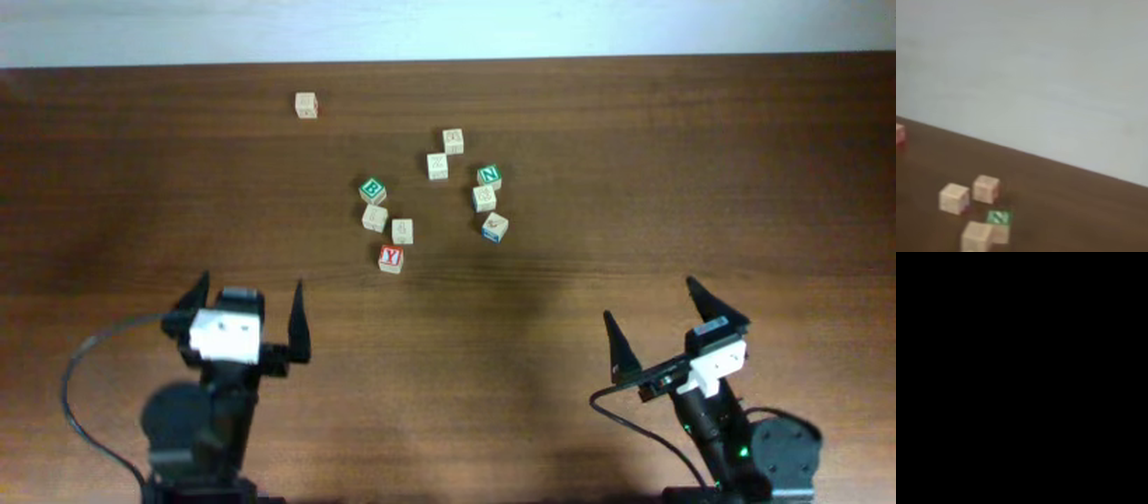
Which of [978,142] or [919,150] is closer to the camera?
[919,150]

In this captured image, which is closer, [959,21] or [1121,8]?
[1121,8]

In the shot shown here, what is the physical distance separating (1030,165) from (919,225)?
24.6cm

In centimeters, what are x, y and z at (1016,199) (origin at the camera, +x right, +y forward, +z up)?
(-0.8, 56.4, -11.5)

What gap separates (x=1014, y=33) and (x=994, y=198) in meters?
0.293

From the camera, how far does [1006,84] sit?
2.266 ft

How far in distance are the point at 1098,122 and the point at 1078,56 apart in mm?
123

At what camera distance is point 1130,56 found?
0.579 m

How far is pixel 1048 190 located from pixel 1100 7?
30.9 cm

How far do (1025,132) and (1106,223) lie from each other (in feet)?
0.834

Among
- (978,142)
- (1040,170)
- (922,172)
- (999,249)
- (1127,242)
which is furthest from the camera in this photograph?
(978,142)

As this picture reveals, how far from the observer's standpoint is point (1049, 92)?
0.660 meters

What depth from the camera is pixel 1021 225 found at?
1.662 ft

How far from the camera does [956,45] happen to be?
708mm

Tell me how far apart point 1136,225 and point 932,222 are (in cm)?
29.7

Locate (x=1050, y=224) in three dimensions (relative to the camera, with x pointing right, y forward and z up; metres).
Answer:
(0.042, 0.515, -0.142)

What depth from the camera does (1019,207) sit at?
0.546m

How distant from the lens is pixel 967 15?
0.678 metres

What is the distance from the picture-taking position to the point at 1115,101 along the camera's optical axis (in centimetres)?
61.4

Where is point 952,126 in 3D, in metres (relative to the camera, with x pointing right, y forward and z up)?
(-0.147, 0.778, -0.003)

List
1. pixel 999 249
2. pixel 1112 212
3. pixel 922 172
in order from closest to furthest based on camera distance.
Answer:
pixel 999 249 → pixel 1112 212 → pixel 922 172

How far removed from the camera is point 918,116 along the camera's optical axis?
2.639 ft

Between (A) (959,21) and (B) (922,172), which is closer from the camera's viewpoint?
(B) (922,172)
